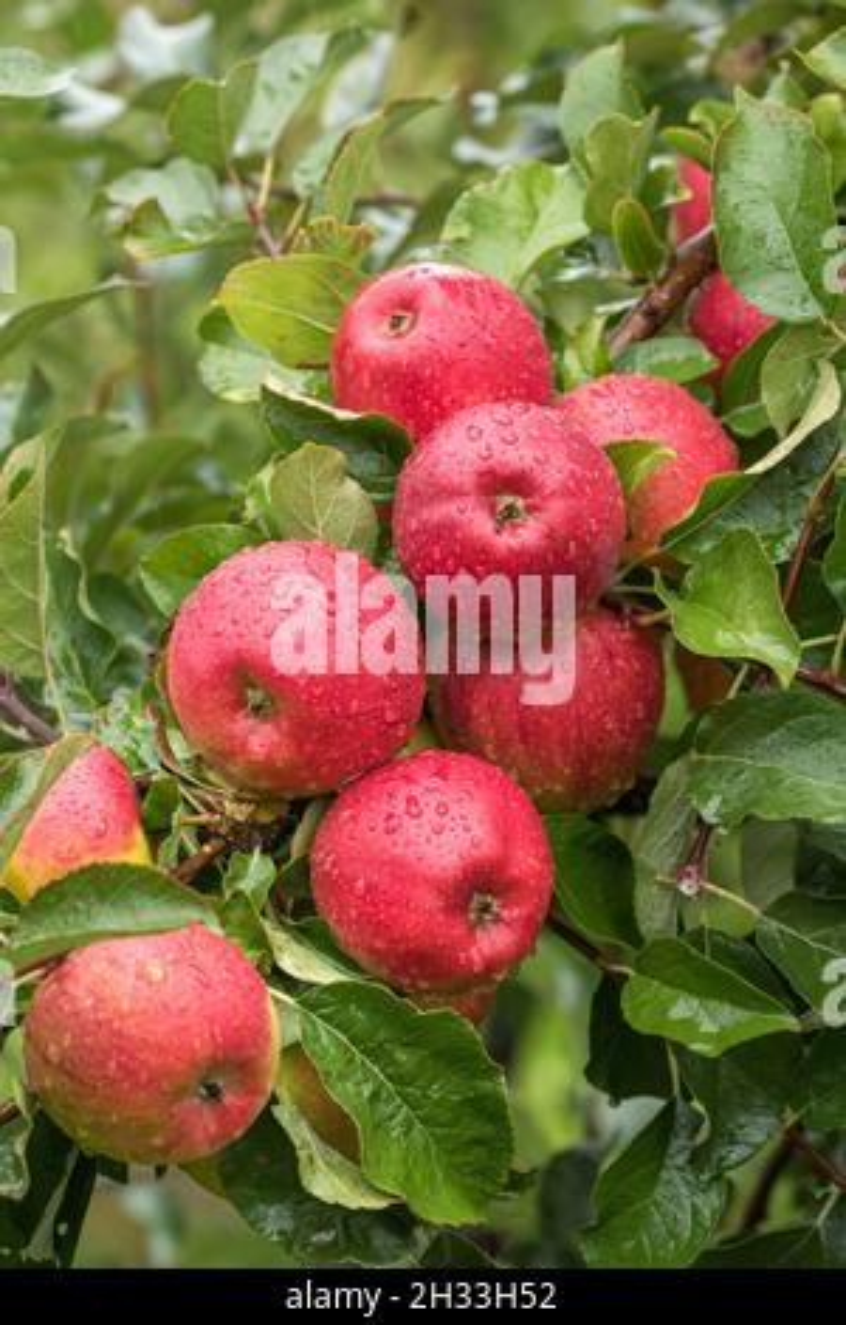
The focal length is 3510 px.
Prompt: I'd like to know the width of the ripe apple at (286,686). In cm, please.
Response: I'd put it at 7.4 centimetres.

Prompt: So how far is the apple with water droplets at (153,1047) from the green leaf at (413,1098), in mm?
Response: Looks like 93 millimetres.

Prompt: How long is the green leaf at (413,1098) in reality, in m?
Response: Maybe 0.079 metres.

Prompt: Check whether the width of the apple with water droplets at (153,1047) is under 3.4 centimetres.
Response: no

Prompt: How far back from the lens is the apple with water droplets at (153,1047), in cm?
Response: The apple with water droplets at (153,1047) sits about 97.5 centimetres away.

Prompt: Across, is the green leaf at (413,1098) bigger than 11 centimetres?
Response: no

